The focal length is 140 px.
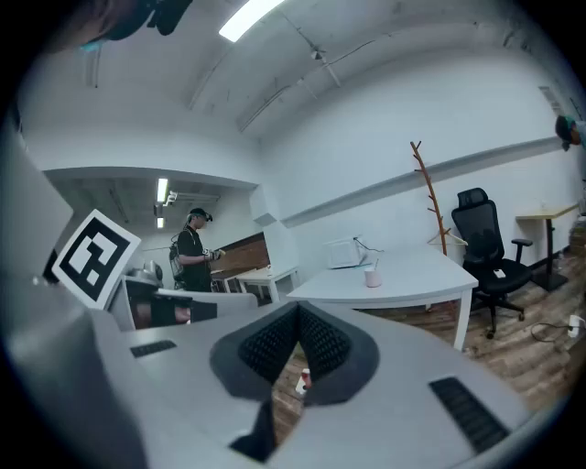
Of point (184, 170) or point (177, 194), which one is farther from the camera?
point (177, 194)

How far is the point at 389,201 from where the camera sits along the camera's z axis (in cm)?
135.2

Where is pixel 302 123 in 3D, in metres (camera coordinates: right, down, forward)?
(0.101, -1.679, 1.770)

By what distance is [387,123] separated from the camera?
112.7 cm

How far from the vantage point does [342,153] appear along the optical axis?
4.900ft

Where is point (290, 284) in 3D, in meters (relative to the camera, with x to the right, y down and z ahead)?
(-0.084, 0.817, 2.160)

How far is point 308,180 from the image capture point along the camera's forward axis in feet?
5.965

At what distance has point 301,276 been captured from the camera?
2189mm

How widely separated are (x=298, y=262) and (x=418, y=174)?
2007 millimetres

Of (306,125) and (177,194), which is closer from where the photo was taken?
(306,125)

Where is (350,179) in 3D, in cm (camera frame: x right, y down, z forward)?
(62.9, -63.6, 148.2)

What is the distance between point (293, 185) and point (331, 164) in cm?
63.4

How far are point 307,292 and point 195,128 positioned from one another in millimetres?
2462

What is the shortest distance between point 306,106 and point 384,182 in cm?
167.1

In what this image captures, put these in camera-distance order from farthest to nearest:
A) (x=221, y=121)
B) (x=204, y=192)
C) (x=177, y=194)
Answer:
(x=204, y=192), (x=177, y=194), (x=221, y=121)

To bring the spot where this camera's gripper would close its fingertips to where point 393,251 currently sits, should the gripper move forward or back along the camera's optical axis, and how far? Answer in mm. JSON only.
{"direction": "forward", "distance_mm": 1129}

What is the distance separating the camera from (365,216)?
5.034ft

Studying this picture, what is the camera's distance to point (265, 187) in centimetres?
214.1

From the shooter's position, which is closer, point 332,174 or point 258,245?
point 332,174

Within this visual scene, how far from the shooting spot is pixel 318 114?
1605 mm

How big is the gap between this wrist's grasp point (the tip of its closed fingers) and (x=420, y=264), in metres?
0.985

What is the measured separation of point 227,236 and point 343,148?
10.885 ft

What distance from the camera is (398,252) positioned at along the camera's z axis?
1.123 m

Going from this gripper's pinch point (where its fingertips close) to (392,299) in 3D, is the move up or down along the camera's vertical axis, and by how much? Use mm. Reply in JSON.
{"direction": "down", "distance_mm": 227}

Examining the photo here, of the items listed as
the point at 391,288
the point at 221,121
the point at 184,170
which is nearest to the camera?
the point at 391,288

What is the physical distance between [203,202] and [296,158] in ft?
12.479

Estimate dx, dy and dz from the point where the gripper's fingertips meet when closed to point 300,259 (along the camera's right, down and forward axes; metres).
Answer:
(0.085, 0.357, 2.067)
